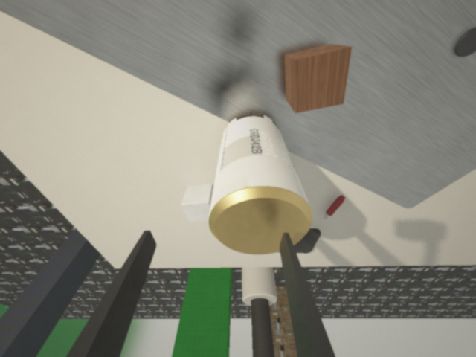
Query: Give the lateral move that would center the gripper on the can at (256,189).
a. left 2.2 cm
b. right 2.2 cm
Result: b.
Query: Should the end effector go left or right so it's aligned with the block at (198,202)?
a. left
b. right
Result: a.
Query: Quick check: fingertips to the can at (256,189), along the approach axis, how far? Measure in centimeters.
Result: 1.1 cm
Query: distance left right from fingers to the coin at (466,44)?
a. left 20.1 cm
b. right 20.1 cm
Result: b.
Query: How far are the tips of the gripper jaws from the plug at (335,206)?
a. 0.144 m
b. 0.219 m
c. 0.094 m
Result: b.
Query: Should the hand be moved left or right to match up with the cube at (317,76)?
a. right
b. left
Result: a.
